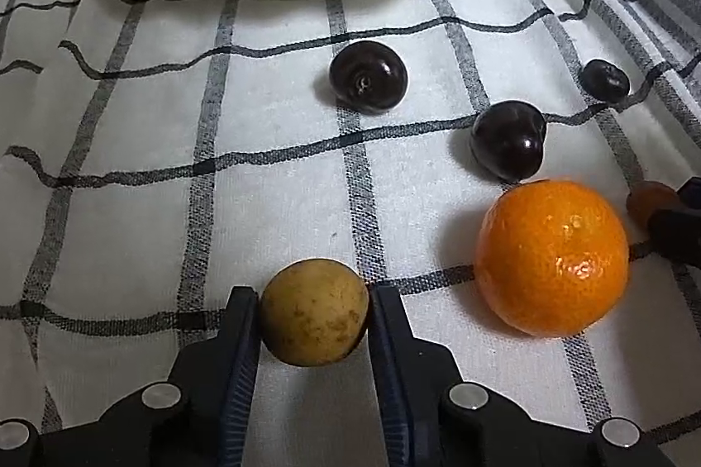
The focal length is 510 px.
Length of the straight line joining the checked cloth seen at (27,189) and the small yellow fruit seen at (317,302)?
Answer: approx 11.4 cm
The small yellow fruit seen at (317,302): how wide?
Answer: Something like 2.4 cm.
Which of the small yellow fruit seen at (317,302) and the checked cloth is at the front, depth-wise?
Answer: Closer: the small yellow fruit
